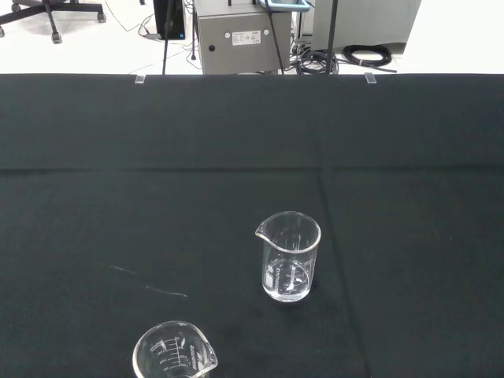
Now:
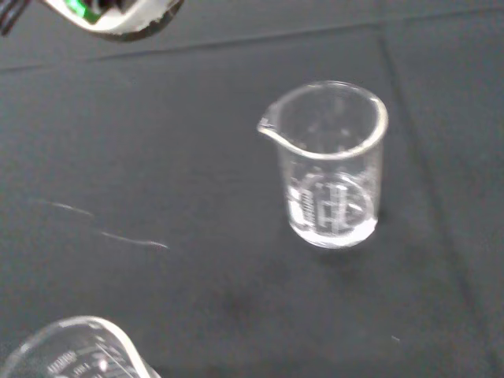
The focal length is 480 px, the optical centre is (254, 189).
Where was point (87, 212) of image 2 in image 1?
[135, 271]
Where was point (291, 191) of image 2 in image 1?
[268, 268]
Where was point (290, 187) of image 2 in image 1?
[268, 266]
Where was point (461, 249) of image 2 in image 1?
[355, 307]
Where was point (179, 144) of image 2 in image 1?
[192, 233]
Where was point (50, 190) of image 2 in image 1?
[108, 256]
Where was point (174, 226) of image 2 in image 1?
[192, 284]
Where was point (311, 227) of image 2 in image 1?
[276, 288]
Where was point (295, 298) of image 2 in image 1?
[265, 328]
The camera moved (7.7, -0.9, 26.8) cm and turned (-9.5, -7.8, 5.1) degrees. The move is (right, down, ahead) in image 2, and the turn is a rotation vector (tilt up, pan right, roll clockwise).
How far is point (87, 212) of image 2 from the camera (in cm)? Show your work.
In image 1: (135, 271)
Lens distortion: small
Corrected for the turn = (135, 271) rotated by (9.5, 7.8, -5.1) degrees = (208, 197)
Shift in x = 208 - 87 = 121 px
Pixels from centre = 208 - 254 = -46 px
Depth = (focal length * move right - pixels from centre * move ahead) / shift = (480 * 7.7 - (-46) * 26.8) / 121 = (3696 - (-1232.8)) / 121 = 4928.8 / 121 = 40.7 cm
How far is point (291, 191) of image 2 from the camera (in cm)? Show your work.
In image 1: (268, 268)
Lens distortion: small
Corrected for the turn = (268, 268) rotated by (9.5, 7.8, -5.1) degrees = (337, 184)
Shift in x = 337 - 291 = 46 px
Pixels from centre = 337 - 254 = 83 px
Depth = (focal length * move right - pixels from centre * move ahead) / shift = (480 * 7.7 - 83 * 26.8) / 46 = (3696 - 2224.4) / 46 = 1471.6 / 46 = 32.0 cm
